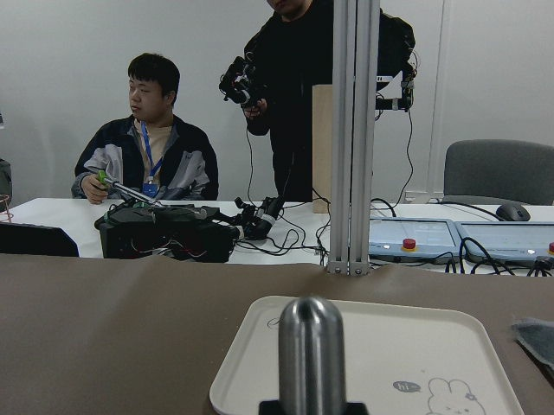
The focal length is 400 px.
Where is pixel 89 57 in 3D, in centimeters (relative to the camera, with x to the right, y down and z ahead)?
(-121.9, -96.4, 258.5)

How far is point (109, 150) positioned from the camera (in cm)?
168.5

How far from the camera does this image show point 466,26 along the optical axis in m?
2.283

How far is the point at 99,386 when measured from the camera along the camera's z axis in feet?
1.457

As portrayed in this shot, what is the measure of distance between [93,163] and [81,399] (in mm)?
1436

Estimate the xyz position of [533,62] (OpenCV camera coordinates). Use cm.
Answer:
(147.6, -83.1, 230.1)

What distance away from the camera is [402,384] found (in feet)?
1.417

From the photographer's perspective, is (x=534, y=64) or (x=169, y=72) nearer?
(x=169, y=72)

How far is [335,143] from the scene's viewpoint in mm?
600

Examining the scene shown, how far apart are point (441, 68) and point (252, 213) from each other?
1826 mm

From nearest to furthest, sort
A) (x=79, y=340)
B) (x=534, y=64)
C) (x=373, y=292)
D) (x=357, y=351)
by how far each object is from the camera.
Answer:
1. (x=357, y=351)
2. (x=79, y=340)
3. (x=373, y=292)
4. (x=534, y=64)

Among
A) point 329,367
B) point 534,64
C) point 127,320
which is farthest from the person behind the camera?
point 534,64

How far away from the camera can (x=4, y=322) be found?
56.8 cm

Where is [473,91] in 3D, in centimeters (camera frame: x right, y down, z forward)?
(116.9, -68.8, 238.6)

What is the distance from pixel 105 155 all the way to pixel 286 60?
2.802 ft

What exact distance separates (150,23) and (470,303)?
254.3 centimetres

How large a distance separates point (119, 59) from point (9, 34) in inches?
28.89

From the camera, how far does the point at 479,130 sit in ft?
8.046

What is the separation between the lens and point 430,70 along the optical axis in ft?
7.799

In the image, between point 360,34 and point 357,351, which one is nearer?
point 357,351

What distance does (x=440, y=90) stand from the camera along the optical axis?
2404 mm

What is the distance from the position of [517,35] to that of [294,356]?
2742mm

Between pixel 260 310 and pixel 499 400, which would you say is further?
pixel 260 310
